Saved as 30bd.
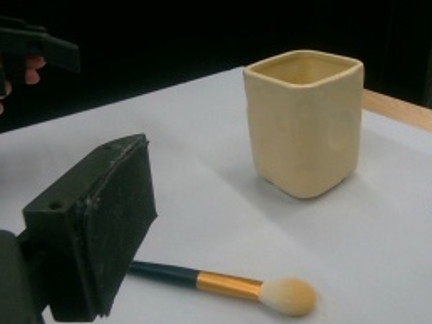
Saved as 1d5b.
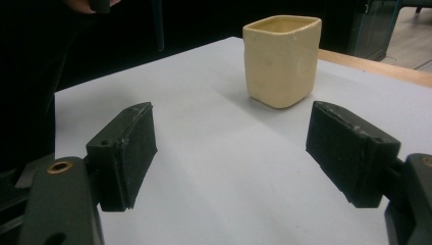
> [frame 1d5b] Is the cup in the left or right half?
Right
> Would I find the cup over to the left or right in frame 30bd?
Right
